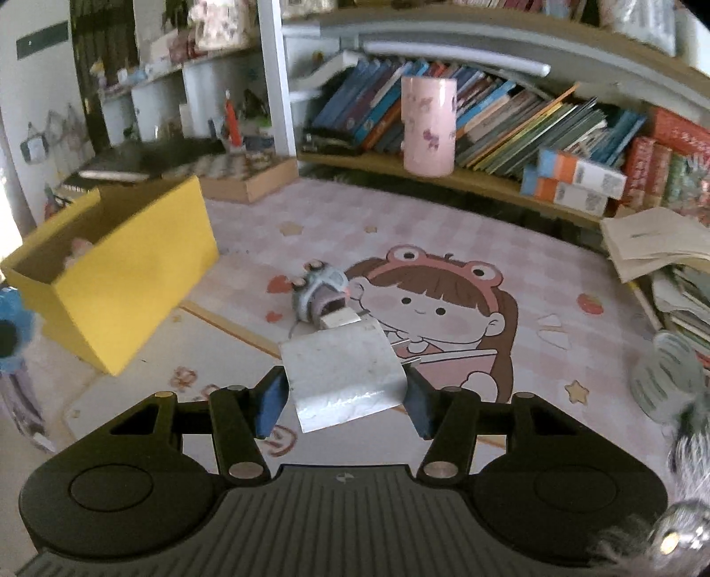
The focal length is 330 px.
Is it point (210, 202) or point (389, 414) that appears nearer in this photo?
point (389, 414)

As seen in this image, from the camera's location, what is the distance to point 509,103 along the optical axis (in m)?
0.420

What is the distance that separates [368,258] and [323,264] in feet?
0.297

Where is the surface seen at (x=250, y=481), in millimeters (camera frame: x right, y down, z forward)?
(-17, 35, 54)

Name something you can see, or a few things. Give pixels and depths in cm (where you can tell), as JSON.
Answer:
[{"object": "small white plug", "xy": [339, 320]}, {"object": "small grey plush toy", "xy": [319, 291], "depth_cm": 29.5}, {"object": "white charger block", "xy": [341, 371], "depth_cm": 12.8}, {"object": "pink cartoon desk mat", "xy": [488, 249], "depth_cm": 40.2}, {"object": "pink cup", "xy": [428, 127], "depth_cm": 44.7}]

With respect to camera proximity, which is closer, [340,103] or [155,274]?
[155,274]

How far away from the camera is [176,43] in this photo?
66.7 centimetres

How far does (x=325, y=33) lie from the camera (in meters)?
0.545

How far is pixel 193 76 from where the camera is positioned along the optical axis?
28.72 inches

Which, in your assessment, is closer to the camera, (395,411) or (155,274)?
(395,411)

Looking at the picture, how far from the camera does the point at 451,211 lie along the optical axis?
48.3 cm

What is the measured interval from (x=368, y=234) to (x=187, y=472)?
40.9cm

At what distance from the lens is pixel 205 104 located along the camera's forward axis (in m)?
0.813

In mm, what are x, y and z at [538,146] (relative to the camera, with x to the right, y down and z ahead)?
(314, -239, 427)

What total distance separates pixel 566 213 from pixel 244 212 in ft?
1.702

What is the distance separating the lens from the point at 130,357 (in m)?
0.284

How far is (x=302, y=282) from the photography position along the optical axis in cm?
29.7

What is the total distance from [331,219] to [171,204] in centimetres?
23.8
